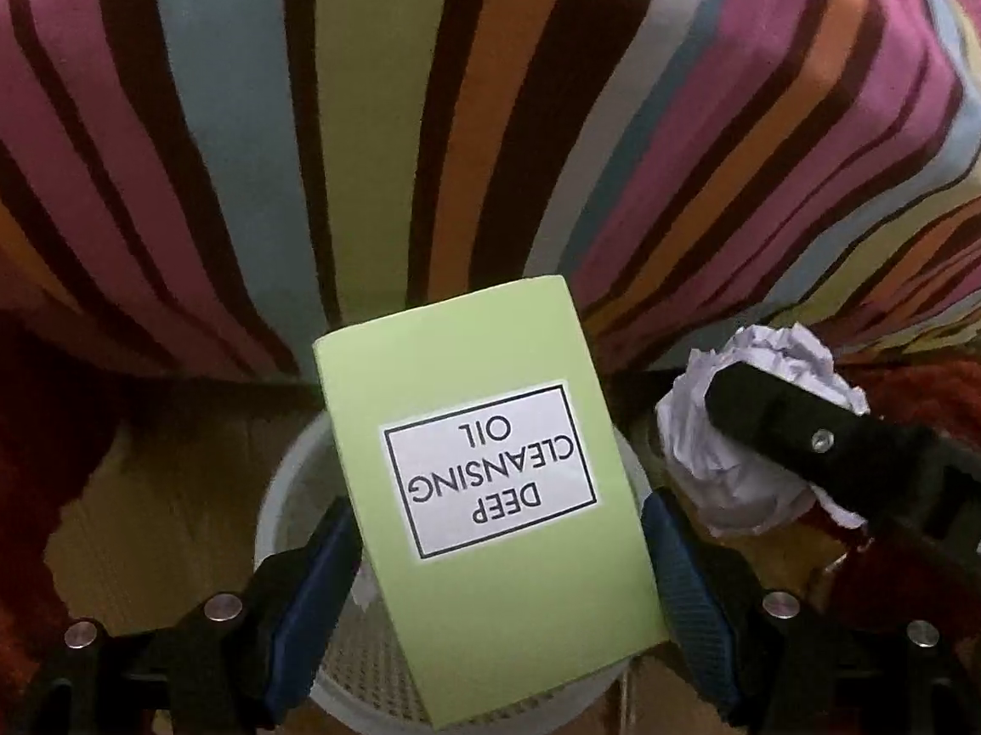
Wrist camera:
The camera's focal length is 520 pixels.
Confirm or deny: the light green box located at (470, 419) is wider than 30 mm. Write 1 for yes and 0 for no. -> 1
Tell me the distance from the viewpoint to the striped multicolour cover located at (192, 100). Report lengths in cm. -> About 10.5 cm.
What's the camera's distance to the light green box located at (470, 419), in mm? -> About 94 mm.
